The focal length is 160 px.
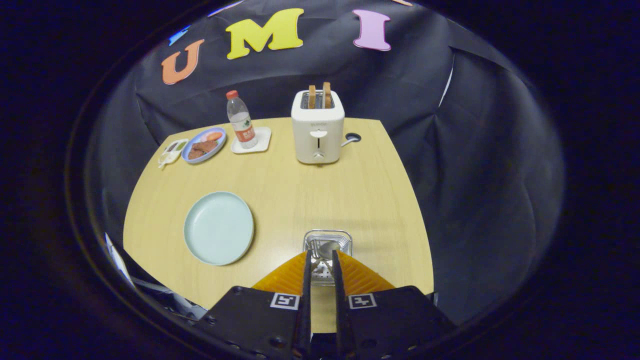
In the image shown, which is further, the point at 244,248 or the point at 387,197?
the point at 387,197

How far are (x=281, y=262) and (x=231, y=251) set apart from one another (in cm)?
11.7

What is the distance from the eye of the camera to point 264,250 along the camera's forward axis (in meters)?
0.296

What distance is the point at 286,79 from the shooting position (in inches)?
20.55

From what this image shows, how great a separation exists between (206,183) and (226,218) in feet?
0.563

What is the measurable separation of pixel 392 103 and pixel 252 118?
67.8 cm

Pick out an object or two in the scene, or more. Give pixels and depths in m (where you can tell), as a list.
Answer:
- plate (218, 228): 0.311 m
- wire cutlery holder (327, 239)

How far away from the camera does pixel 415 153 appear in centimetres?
82.9

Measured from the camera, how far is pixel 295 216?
0.354 meters

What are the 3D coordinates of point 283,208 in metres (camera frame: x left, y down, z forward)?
(0.097, 0.067, 0.365)

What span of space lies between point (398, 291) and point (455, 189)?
2.422 feet

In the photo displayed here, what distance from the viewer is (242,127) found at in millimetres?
405

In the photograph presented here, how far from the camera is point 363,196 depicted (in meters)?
0.392

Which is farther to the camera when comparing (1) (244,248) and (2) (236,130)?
(2) (236,130)

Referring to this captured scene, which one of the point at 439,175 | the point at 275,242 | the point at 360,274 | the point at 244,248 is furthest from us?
the point at 439,175

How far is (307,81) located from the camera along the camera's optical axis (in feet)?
1.769

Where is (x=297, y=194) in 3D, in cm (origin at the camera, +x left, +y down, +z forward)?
(6.6, 2.9, 39.1)

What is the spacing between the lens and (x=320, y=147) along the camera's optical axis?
389 millimetres
